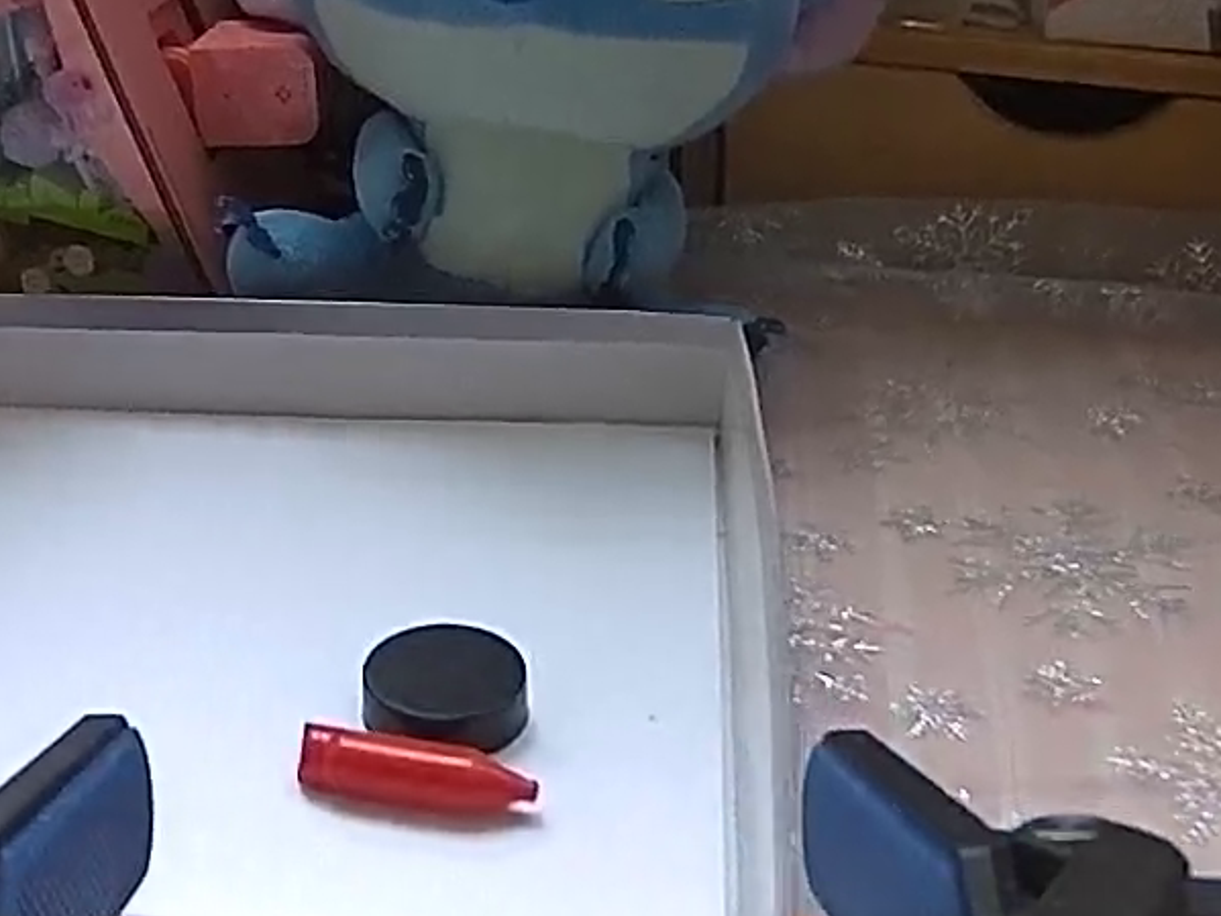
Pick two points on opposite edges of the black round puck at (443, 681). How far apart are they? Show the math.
Actual span ≈ 3.4 cm
Edges: (363, 667), (525, 697)
Span in the image = √((525 - 363)² + (697 - 667)²) = 165 px
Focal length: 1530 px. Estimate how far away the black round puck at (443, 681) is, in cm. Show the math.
Distance from the camera = focal length × actual span / span in the image = 1530 × 3.4 / 165 = 31.5 cm
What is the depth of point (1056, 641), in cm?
32.8
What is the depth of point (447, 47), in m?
0.407
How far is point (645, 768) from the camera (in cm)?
29.3
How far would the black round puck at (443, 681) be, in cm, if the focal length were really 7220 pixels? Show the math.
Distance from the camera = focal length × actual span / span in the image = 7220 × 3.4 / 165 = 148.8 cm
